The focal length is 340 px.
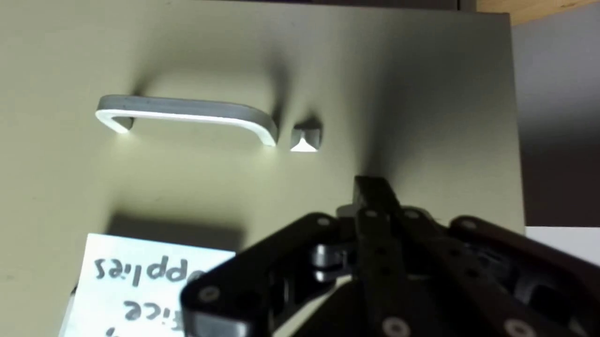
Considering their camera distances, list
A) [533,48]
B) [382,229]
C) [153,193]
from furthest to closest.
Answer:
[533,48] → [153,193] → [382,229]

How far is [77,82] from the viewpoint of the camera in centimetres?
31.2

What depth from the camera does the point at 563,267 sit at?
98 mm

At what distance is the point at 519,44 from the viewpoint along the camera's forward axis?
3.171 feet

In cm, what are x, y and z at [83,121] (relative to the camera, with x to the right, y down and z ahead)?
(-18.8, -4.2, 29.7)

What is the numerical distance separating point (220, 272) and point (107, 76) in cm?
28.9

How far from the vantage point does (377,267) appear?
0.090 metres

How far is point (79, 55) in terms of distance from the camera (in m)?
0.322

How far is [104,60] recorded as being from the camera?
0.318 metres

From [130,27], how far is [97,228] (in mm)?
194

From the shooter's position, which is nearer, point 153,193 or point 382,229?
point 382,229

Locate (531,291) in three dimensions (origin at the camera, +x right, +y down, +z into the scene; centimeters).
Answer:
(6.8, 3.6, 10.2)

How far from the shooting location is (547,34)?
36.48 inches

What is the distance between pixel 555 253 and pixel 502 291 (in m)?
0.039

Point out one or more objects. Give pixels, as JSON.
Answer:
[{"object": "small square lock knob", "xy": [306, 138]}, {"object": "note", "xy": [149, 281]}]

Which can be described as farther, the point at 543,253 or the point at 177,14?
the point at 177,14

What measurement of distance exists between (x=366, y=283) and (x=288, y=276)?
0.030m

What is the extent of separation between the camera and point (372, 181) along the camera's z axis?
159mm
